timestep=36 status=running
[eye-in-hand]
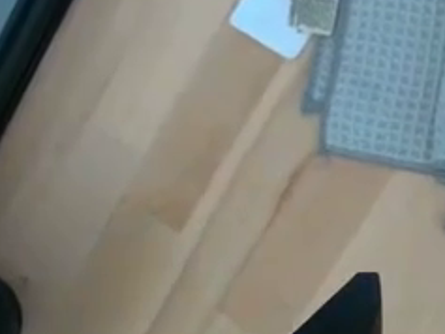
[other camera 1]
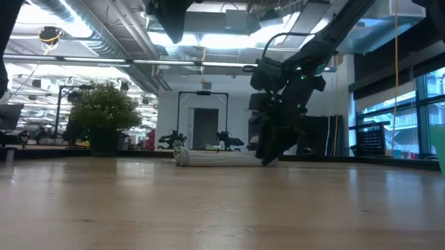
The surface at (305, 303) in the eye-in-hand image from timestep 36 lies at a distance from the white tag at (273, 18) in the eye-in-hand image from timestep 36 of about seventeen centimetres.
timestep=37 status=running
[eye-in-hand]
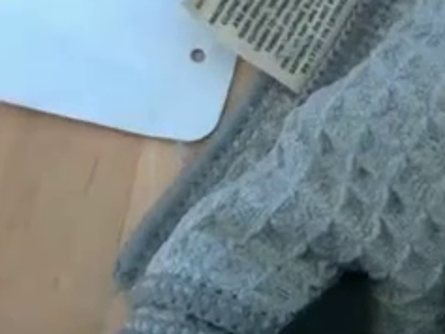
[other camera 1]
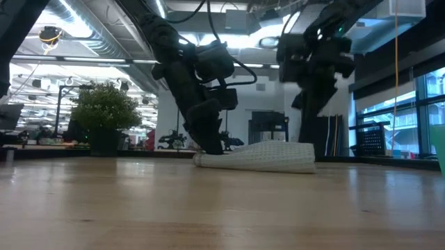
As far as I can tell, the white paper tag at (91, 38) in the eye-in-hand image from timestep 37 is ten centimetres from the camera.
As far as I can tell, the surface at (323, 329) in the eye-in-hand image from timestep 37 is eight centimetres from the camera.
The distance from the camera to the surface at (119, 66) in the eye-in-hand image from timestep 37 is ten centimetres.
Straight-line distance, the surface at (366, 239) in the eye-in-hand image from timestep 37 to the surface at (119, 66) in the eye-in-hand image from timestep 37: five centimetres.
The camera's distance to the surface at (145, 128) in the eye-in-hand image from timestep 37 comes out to ten centimetres.
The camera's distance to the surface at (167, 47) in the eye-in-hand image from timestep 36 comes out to forty centimetres.
